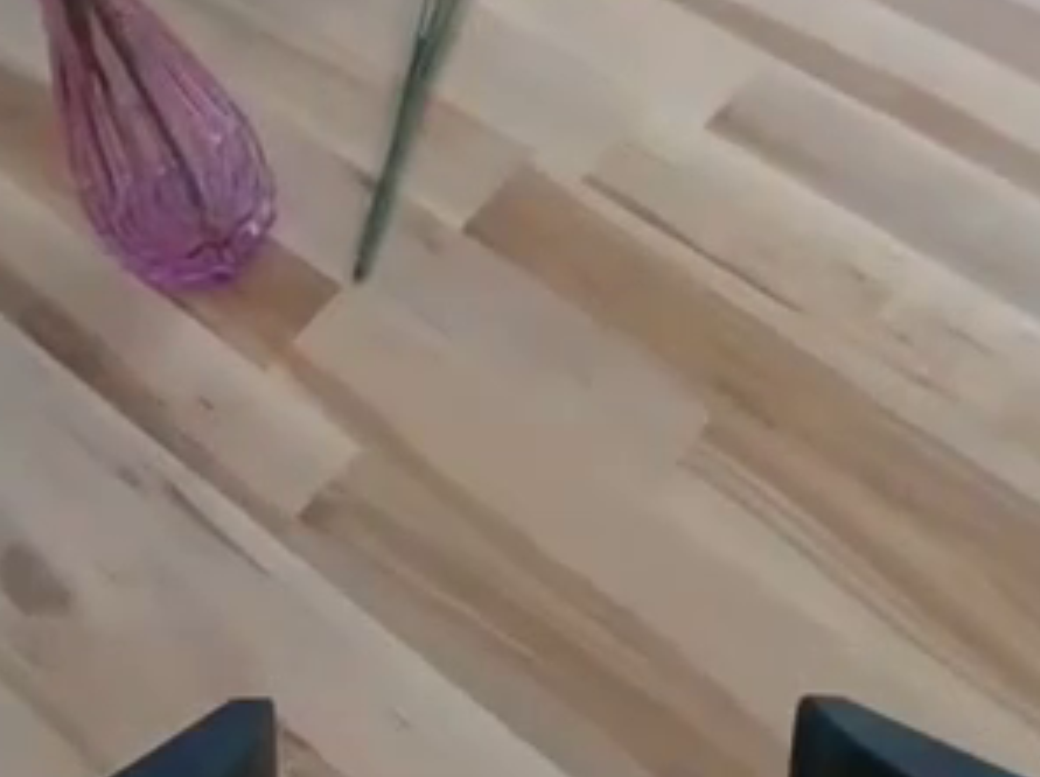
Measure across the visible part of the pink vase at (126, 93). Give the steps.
Real size ≈ 4.9 cm
Endpoints: (62, 119), (202, 63)
Size in the image = √((202 - 62)² + (119 - 63)²) = 151 px
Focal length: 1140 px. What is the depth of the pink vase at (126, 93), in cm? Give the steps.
Distance = focal length × real size / size in the image = 1140 × 4.9 / 151 = 37.0 cm
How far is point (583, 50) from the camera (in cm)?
44.8
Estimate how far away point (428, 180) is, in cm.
43.5
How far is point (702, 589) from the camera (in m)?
0.368
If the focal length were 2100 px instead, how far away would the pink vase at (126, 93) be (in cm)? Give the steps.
Distance = focal length × real size / size in the image = 2100 × 4.9 / 151 = 68.1 cm
